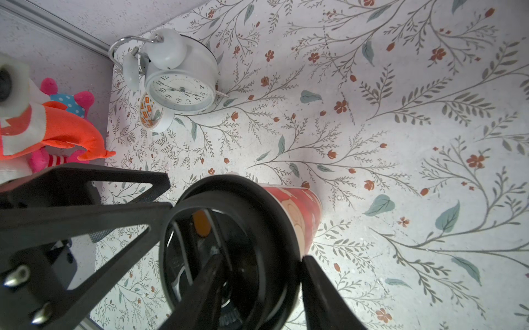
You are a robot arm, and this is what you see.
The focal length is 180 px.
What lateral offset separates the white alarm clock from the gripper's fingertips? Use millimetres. 114 to the left
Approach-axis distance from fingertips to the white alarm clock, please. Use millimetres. 211
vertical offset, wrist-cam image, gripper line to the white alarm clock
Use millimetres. 83 up
